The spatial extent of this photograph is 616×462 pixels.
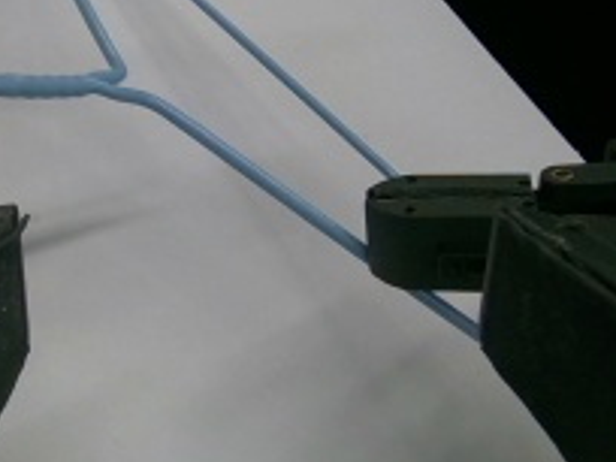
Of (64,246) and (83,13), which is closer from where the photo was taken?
(64,246)

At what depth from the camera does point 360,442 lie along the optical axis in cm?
22.6

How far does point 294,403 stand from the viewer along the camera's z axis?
21.8 cm

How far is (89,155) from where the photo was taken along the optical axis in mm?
222

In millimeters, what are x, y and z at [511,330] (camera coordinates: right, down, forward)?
(29, 14, 101)

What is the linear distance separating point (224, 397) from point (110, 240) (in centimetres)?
6.2

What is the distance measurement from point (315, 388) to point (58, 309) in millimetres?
91

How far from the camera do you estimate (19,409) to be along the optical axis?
16.1 cm

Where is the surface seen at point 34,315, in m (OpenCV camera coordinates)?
(-0.078, 0.024, 0.178)

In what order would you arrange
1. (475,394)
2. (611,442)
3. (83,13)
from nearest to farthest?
(611,442) < (83,13) < (475,394)

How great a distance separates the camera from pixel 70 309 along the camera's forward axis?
18.6cm

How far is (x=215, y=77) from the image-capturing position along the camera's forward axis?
292 mm

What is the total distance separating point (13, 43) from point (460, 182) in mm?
166

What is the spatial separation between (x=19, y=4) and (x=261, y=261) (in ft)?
0.458

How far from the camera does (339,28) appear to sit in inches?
15.32

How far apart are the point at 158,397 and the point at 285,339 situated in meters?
0.056

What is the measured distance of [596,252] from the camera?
0.092 m

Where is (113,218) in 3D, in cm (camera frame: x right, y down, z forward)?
(-6.5, -0.4, 21.3)

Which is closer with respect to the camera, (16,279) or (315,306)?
(16,279)

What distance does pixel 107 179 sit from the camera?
0.221 m

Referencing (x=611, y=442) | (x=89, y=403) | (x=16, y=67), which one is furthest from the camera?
(x=16, y=67)

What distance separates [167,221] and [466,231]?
0.105 meters

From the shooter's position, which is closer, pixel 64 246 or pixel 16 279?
pixel 16 279
